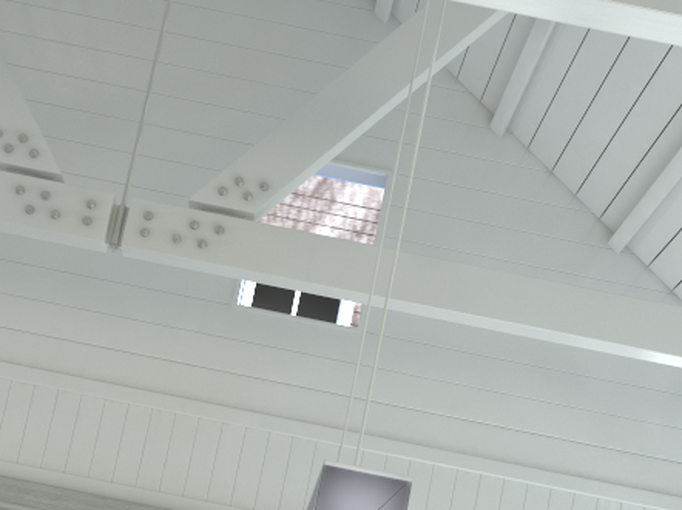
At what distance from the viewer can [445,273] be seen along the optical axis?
18.5 feet

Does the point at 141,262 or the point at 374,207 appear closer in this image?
the point at 141,262

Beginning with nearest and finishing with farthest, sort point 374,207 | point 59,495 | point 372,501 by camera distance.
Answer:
point 372,501 < point 59,495 < point 374,207

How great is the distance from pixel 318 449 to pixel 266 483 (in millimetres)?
358

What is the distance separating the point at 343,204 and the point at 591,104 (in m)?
4.59

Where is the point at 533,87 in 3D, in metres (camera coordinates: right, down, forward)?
(1.05, -0.90, 7.89)

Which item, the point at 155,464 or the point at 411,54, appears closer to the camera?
the point at 411,54

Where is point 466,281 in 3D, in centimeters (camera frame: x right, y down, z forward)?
(51, 11, 562)

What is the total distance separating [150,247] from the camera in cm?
556

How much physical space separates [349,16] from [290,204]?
3.46 metres

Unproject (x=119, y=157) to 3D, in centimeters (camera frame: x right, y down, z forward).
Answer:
(-130, -56, 817)

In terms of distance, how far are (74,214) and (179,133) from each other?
2725 millimetres

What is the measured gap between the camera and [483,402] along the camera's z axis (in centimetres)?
784

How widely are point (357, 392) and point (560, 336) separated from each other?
2.36 metres

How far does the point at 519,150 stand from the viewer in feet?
27.5

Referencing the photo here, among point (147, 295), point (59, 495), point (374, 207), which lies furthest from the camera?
point (374, 207)

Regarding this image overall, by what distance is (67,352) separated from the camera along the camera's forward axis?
7.74m

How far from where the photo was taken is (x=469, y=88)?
8.47m

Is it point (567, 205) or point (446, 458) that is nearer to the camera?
point (446, 458)

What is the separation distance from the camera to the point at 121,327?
7.81 m

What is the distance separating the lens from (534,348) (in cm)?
797

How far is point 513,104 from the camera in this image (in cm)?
802

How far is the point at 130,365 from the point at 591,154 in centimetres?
283
